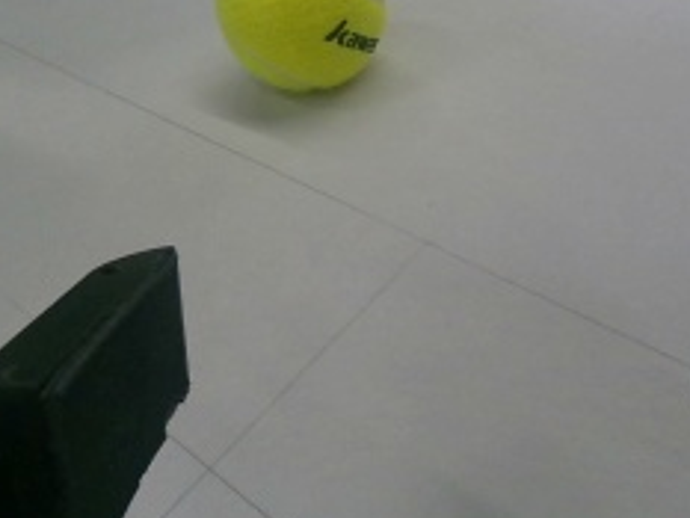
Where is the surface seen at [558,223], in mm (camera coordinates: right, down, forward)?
(68, -11, 202)

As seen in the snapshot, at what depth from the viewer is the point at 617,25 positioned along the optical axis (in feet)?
0.923

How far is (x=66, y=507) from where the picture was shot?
0.218 ft

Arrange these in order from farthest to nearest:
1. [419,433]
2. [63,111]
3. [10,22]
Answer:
[10,22], [63,111], [419,433]

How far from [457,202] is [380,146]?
4.2 cm

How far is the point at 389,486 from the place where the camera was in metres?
0.151

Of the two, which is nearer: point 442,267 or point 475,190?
point 442,267

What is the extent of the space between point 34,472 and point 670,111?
0.793ft

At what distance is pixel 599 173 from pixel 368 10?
103 millimetres

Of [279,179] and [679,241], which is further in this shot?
[279,179]

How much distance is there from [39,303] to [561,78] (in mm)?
209

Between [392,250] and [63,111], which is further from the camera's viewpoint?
[63,111]

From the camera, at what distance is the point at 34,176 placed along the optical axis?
9.83 inches

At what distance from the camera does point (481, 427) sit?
15.8 cm

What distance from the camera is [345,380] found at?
0.172m

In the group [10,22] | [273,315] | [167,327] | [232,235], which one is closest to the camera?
[167,327]

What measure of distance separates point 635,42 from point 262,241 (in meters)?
0.185

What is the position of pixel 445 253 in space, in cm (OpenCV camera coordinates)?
(3.2, -0.2, 19.9)

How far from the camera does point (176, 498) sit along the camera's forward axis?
15.5 cm

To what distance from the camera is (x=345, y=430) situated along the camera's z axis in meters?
0.162

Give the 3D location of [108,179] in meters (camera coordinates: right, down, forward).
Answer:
(-0.088, -0.030, 0.244)

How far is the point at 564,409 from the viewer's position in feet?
0.520

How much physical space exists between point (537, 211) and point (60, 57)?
23.9cm
